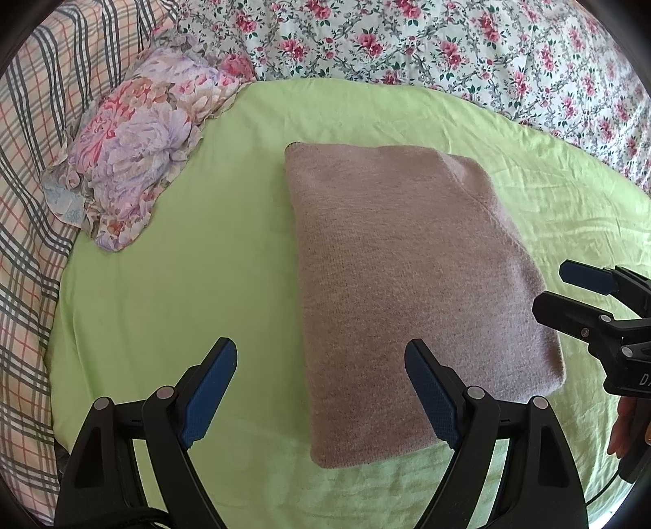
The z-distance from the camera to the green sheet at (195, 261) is 10 inches.
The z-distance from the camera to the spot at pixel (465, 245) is 7 inches.
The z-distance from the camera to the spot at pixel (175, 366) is 8 inches.
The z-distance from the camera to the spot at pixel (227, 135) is 13 inches.
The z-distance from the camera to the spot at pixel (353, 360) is 6 inches.
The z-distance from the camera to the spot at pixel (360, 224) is 7 inches.
